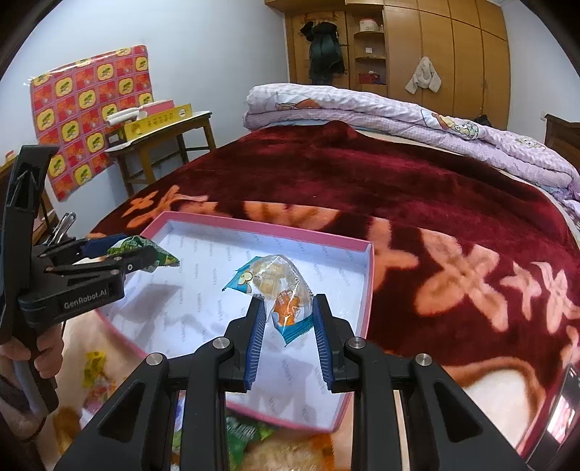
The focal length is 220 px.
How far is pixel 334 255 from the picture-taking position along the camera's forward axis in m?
0.231

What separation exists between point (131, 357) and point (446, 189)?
58.1 cm

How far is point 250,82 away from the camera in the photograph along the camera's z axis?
201.6 cm

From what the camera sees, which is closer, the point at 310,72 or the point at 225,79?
the point at 225,79

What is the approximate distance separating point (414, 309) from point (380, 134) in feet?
2.648

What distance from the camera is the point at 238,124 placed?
207.4 cm

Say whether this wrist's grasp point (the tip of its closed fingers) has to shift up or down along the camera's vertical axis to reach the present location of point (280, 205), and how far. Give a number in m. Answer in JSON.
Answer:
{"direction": "up", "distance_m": 0.085}

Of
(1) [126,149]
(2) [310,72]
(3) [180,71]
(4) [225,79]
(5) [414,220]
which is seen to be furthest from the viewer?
(2) [310,72]

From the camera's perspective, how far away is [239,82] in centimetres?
186.4

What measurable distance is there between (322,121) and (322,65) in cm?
235.0

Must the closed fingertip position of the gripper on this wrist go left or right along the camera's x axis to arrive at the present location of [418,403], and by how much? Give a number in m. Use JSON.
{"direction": "right", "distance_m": 0.039}

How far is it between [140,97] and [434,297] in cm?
174.6

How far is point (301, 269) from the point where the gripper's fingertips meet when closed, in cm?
10.3

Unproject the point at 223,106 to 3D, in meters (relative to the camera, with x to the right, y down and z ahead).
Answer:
(-0.650, -1.322, 1.783)

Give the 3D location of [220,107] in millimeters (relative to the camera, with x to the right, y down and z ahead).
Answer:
(-663, -1299, 1760)

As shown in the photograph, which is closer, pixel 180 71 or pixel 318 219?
pixel 318 219

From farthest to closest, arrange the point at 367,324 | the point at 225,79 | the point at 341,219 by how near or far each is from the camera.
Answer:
the point at 225,79 → the point at 341,219 → the point at 367,324

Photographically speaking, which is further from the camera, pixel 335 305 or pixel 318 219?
pixel 318 219

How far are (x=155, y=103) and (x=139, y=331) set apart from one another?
4.827 ft

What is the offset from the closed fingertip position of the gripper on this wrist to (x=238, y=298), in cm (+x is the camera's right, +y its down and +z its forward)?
(-5.2, 1.7, 8.2)

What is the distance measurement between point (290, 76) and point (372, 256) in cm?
358.1

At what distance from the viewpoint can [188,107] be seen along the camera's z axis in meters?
1.104

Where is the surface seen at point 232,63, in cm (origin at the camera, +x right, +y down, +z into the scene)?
(-59.1, -182.1, 165.1)

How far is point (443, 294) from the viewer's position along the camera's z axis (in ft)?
0.621

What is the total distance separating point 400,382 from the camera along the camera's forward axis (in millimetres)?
61

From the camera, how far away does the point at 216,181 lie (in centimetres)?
42.5

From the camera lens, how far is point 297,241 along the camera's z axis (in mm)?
239
